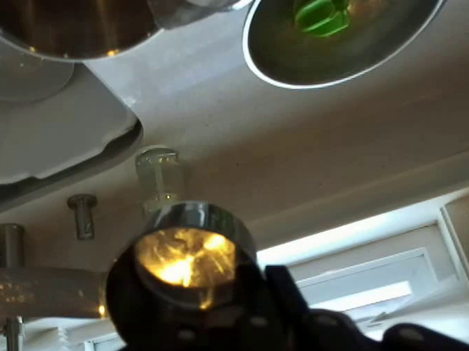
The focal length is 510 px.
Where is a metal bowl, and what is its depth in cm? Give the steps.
Position in the image: (300, 60)
Edge pixels: (242, 39), (412, 39)
Apparent span = 412 - 242 = 170 px
True span ~ 18.3 cm
Depth = focal length * true span / apparent span = 510 * 18.3 / 170 = 54.9 cm
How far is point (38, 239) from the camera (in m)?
0.997
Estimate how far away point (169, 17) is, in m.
0.365
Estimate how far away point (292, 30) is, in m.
0.552
